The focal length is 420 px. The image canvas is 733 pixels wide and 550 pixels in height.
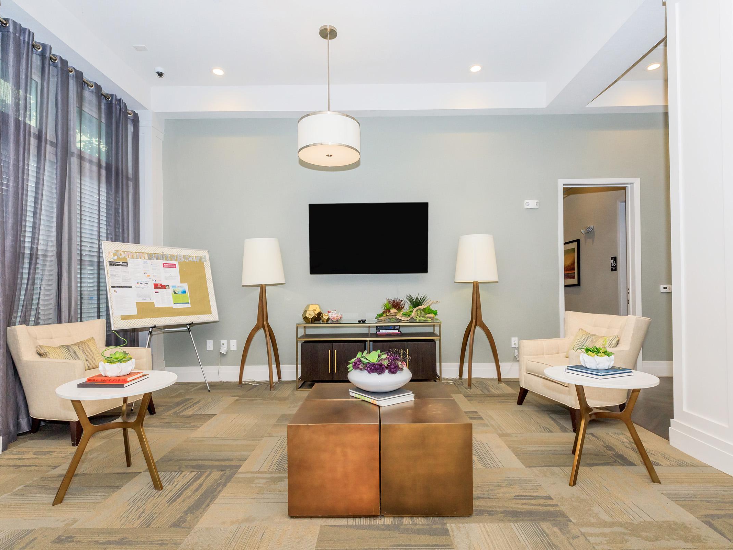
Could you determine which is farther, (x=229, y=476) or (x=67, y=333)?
(x=67, y=333)

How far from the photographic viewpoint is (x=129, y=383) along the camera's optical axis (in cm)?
209

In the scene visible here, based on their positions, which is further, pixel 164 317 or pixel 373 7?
pixel 164 317

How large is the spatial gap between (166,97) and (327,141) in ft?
9.30

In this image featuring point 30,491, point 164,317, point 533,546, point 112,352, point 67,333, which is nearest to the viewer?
point 533,546

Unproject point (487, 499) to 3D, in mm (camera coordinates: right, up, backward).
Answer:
(583, -1086, -2010)

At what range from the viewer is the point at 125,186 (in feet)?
13.9

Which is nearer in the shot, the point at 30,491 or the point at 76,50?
the point at 30,491

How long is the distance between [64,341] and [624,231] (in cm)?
579

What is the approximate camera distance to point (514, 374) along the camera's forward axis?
4649 millimetres

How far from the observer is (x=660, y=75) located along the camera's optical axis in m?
4.40

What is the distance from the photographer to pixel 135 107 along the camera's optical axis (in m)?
4.41

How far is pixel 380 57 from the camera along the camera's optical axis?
392 cm

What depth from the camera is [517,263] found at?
4695 mm

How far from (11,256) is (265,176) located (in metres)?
2.49

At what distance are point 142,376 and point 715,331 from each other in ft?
10.4

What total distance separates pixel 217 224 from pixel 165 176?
31.5 inches

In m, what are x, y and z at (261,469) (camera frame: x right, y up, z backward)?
(-0.60, -1.11, -2.39)

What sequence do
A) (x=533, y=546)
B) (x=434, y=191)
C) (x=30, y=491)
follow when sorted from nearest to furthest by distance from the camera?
(x=533, y=546), (x=30, y=491), (x=434, y=191)

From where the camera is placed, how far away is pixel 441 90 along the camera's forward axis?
14.7 ft

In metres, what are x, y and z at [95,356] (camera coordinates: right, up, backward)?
(-2.02, -0.61, -3.12)

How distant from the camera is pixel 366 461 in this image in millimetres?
1830

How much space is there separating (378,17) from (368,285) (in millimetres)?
2575
